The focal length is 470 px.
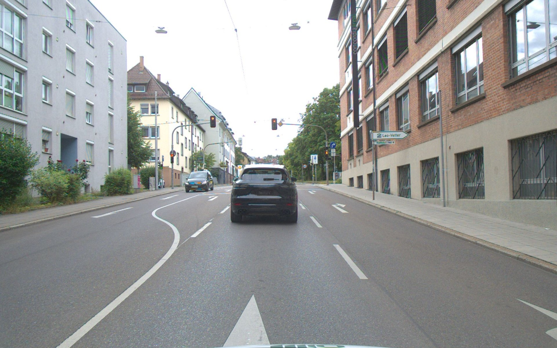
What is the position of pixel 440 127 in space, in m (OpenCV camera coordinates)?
(6.24, -1.65, 18.58)

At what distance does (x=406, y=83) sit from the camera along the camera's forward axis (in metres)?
23.0

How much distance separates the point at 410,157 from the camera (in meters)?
22.5

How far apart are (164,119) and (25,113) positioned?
37092 mm

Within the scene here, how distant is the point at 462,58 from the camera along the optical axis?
56.4 feet

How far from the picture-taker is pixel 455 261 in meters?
8.14

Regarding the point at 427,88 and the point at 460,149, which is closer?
the point at 460,149

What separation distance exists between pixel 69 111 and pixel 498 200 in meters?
26.4

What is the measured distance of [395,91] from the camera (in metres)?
24.8

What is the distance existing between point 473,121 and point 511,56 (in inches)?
109

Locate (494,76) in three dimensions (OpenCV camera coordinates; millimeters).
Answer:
(6317, -2709, 14002)

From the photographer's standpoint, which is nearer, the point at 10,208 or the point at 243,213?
the point at 243,213

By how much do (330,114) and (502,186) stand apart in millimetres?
52585

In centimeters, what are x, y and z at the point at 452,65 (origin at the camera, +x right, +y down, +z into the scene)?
(623, -371, 1723)

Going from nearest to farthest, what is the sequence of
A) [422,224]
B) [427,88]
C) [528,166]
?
1. [528,166]
2. [422,224]
3. [427,88]

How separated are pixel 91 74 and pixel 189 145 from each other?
4222 cm

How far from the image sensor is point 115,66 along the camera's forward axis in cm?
3876

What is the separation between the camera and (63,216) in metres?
18.2

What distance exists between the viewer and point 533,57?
12.3 meters

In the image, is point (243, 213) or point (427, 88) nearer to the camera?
point (243, 213)

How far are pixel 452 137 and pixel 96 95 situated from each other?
26.7 m

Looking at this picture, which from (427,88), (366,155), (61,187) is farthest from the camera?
(366,155)

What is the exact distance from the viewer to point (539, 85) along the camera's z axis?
11709 mm
